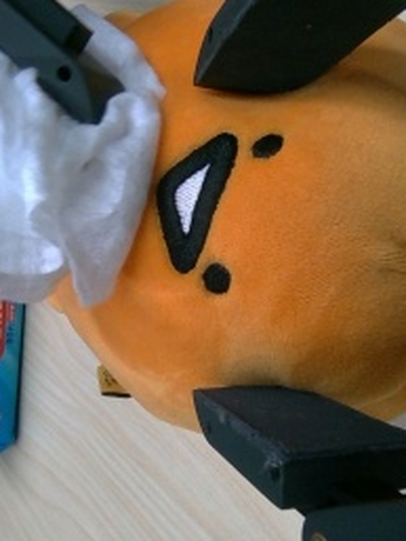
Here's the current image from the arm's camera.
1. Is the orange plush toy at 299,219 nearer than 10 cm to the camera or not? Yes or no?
Yes
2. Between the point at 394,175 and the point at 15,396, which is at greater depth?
point at 15,396
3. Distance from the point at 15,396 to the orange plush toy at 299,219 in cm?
29.6
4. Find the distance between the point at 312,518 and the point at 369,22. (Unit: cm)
7.5
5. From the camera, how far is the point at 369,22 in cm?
7.3
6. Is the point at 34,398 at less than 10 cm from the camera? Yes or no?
No
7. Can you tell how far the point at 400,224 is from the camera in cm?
7.3
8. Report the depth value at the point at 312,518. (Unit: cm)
6.1
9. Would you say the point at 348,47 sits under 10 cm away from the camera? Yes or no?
Yes
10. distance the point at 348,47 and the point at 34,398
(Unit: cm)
29.5
